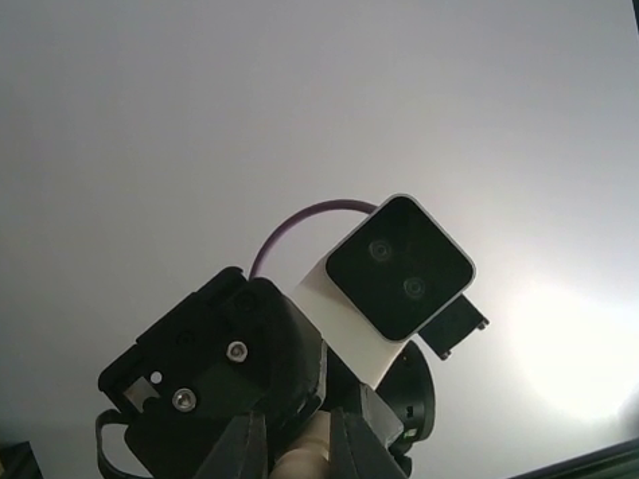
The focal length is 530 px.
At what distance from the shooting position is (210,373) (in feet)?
0.53

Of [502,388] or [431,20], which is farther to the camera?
[502,388]

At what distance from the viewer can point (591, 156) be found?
2.492ft

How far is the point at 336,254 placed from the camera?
0.19 m

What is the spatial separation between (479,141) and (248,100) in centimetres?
31.5

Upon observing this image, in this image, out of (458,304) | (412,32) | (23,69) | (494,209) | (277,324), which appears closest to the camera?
(277,324)

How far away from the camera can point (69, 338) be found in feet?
2.18

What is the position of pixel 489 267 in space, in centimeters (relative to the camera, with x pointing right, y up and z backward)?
(23.7, -3.9, -74.9)

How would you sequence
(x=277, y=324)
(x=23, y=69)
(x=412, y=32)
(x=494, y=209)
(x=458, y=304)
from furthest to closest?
1. (x=494, y=209)
2. (x=412, y=32)
3. (x=23, y=69)
4. (x=458, y=304)
5. (x=277, y=324)

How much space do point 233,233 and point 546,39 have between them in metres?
0.50

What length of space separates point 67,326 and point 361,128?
459 millimetres

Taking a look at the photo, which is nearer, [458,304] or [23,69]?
[458,304]

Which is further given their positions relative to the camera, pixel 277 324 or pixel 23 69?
pixel 23 69

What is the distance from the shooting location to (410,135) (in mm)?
708

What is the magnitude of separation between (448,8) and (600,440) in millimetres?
673

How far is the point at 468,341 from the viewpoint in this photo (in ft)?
2.48

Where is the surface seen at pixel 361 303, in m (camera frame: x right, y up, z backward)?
(0.015, -0.023, -0.192)

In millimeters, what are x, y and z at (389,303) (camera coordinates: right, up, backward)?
(25, -23, -191)

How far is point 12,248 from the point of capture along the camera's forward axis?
0.64m

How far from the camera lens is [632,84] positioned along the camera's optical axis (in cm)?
76.1

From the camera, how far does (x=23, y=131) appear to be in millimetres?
627

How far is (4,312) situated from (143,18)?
0.41m

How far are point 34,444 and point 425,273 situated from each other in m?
0.69
